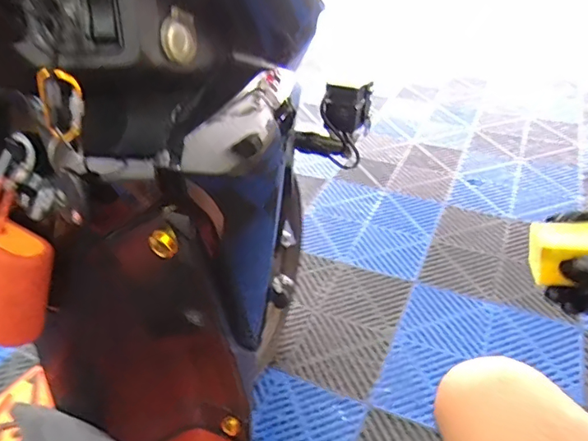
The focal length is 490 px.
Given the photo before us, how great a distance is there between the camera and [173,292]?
0.48m

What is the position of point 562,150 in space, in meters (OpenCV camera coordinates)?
(0.986, -0.258, 1.798)

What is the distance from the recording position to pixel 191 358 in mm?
595

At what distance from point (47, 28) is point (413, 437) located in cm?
90.1

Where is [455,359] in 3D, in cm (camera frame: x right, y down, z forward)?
(35.7, 30.8, 108.4)

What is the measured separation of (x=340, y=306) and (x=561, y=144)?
3.835 ft

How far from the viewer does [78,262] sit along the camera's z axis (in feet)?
1.57

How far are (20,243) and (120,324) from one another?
13.6cm

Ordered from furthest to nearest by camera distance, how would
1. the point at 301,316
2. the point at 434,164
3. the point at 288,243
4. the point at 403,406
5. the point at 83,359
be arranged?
the point at 434,164
the point at 301,316
the point at 403,406
the point at 288,243
the point at 83,359

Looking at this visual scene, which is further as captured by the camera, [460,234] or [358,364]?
[460,234]

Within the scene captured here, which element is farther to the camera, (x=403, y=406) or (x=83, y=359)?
(x=403, y=406)

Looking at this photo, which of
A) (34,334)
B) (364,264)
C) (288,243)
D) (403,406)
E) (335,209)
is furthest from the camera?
(335,209)

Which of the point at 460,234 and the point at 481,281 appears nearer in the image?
the point at 481,281

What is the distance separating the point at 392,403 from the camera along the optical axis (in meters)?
1.01

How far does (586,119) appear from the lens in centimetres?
193.7

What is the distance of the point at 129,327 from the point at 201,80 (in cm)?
27.7

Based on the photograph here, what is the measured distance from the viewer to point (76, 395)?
0.59m

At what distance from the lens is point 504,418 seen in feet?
1.46

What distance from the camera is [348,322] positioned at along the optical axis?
1.19m

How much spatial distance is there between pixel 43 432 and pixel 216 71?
18.52 inches

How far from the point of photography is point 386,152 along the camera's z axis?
69.61 inches

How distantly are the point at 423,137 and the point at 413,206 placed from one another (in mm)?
437

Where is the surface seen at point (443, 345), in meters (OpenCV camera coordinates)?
(0.344, 0.288, 1.126)
